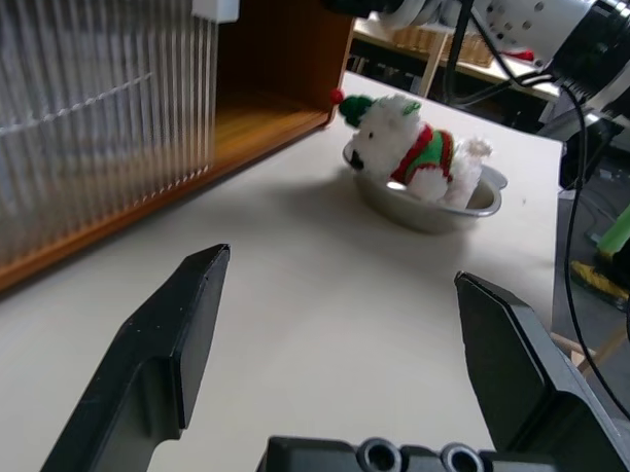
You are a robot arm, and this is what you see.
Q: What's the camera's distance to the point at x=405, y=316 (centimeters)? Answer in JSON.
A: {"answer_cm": 26.1}
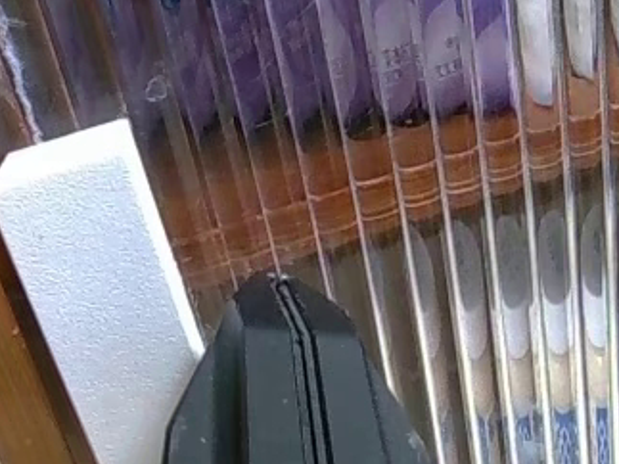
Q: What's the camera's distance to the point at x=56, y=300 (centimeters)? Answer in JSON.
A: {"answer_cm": 9.0}
